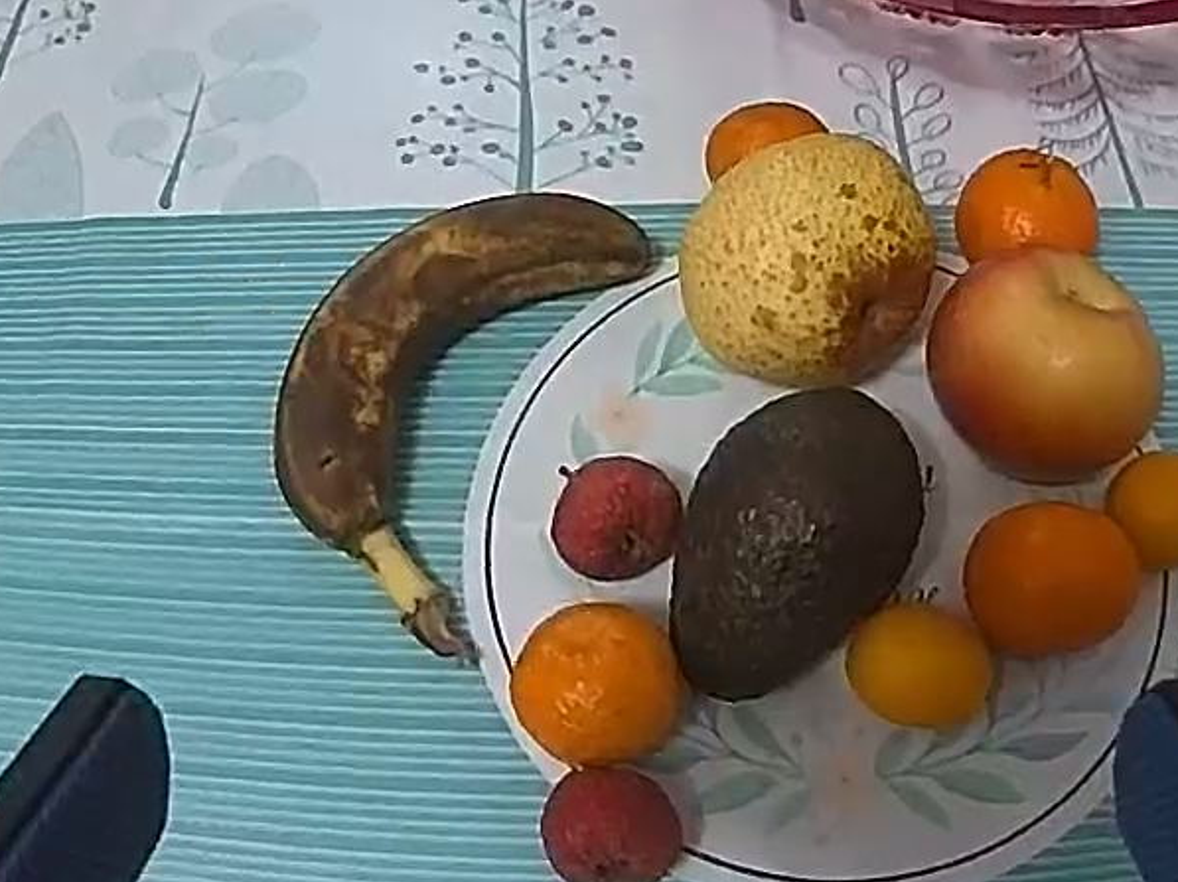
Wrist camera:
**What is the longest dimension of the dark avocado? Don't use digits.**
eight centimetres

**Does the dark avocado have a width larger than 4 centimetres? True or false?**
true

**How far does the apple lie from the point of view of this shot? Don't use digits.**
thirty centimetres

**What's the 3D distance the brown banana @ <500, 253> to the dark avocado @ <808, 502>? Don't use digits.**
twelve centimetres

**camera to the brown banana distance pls
Don't use digits.**
thirty-five centimetres

**What's the distance from my viewpoint to the dark avocado? Don't use digits.**
twenty-nine centimetres

